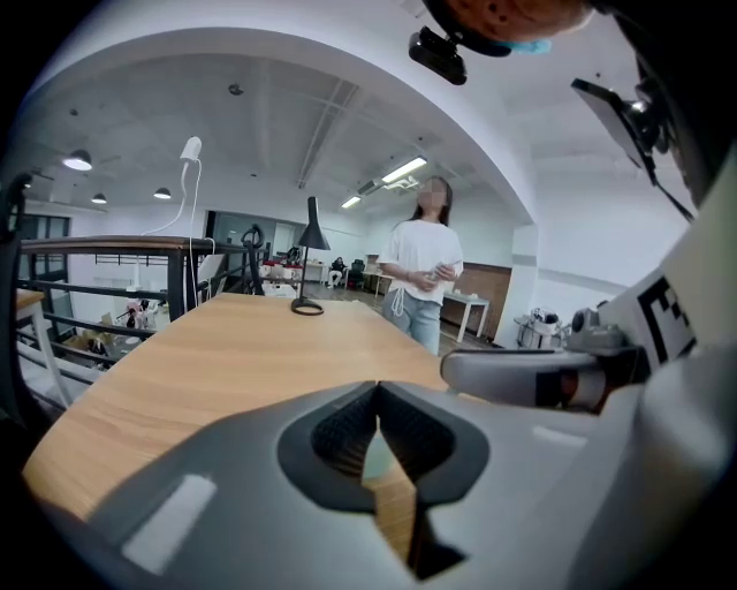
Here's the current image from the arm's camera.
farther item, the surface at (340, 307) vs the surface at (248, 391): The surface at (340, 307)
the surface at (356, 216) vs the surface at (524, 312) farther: The surface at (356, 216)
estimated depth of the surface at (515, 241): 221 cm
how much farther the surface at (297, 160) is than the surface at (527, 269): 135 cm
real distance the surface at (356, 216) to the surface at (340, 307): 533 cm
